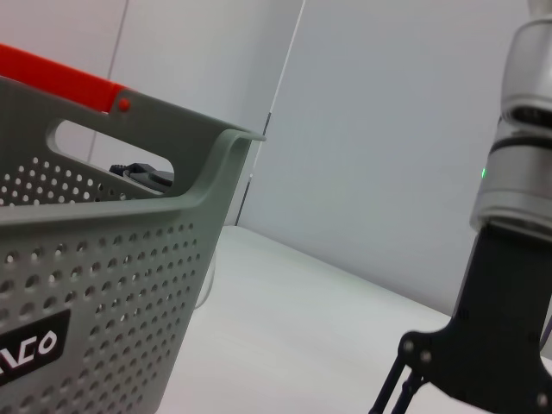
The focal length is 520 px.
From where this photo was taken, how far away is point column 52, row 377 (inches)? No need to be exact.
=> Roughly 8 inches.
What's the distance from my viewpoint to point column 354, row 137 (inches)? No need to be exact.
=> Its depth is about 34 inches.
Can you tell me which is farther away, point column 251, row 47 or point column 50, row 255?
=> That would be point column 251, row 47.
What's the length of the vector from point column 418, row 138 to point column 204, row 259 (inches)? No need to be exact.
=> Roughly 24 inches.
Which one is farther, camera-wise: point column 418, row 138 or point column 204, row 259?
=> Point column 418, row 138 is farther.
What's the depth to point column 352, row 39 (inches)? No need to be exact.
=> 33 inches or so.
